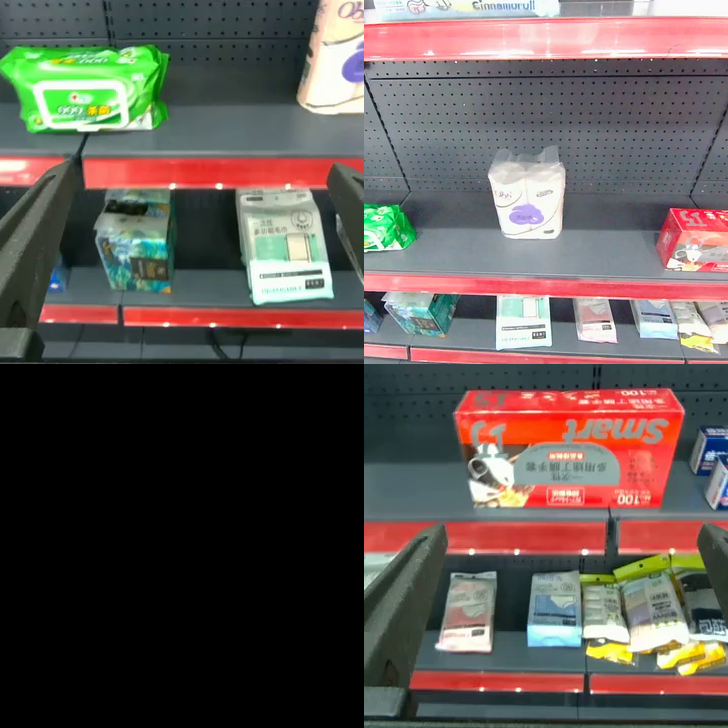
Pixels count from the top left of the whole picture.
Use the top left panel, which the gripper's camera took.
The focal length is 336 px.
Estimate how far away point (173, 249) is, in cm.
77.2
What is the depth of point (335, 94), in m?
0.488
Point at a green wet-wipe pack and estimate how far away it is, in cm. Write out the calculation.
Location: (82, 89)
Edge pixels: (15, 89), (161, 88)
Size in pixels = √((161 - 15)² + (89 - 88)²) = 146 px
Physical size ≈ 19.3 cm
Distance = focal length × physical size / size in pixels = 336 × 19.3 / 146 = 44.4 cm
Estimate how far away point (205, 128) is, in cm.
49.0
